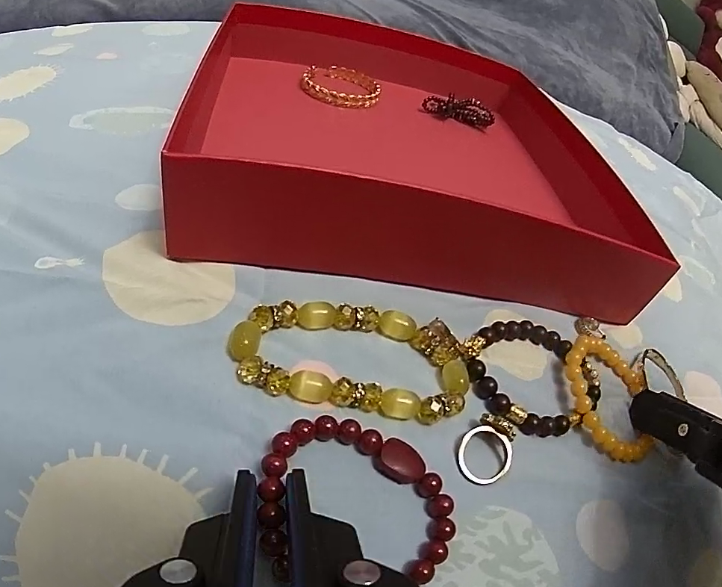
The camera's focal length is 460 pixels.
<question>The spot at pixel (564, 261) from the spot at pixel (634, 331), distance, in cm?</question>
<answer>8.8 cm.</answer>
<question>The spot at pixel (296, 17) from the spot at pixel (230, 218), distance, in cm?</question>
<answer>23.9 cm.</answer>
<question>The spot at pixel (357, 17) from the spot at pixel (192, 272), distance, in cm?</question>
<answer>80.3 cm.</answer>
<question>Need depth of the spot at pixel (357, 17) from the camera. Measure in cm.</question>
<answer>77.2 cm.</answer>
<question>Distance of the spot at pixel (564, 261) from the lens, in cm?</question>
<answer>18.9 cm.</answer>
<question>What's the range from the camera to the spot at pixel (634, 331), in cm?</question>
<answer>23.3 cm.</answer>
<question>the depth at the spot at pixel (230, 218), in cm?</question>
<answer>15.9 cm.</answer>
